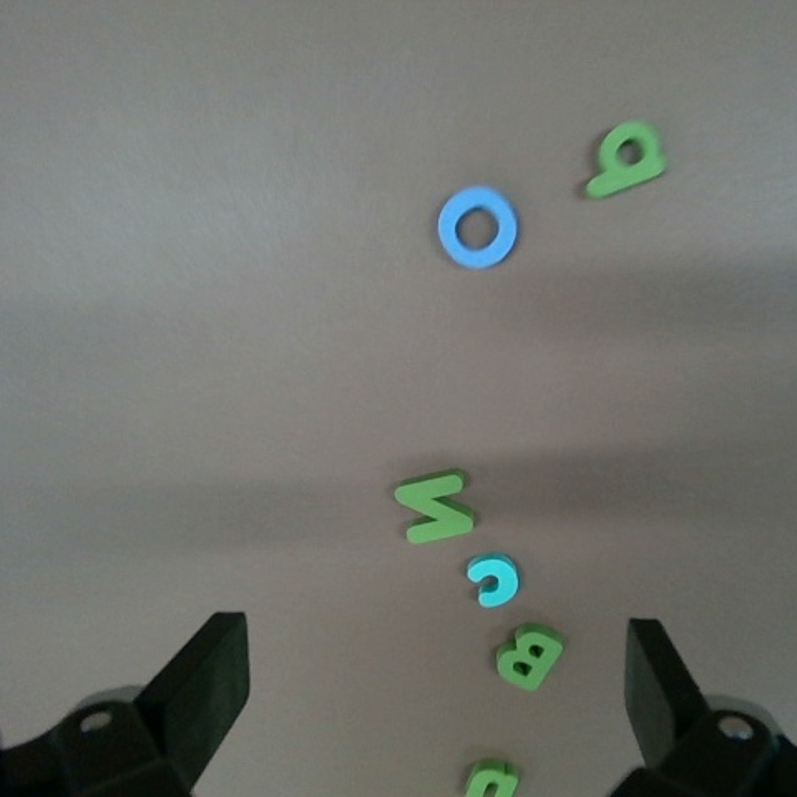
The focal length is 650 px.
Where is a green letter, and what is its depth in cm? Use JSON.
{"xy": [527, 660], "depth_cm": 32.5}
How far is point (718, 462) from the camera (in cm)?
31.2
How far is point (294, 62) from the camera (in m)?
0.268
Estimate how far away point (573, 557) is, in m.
0.321
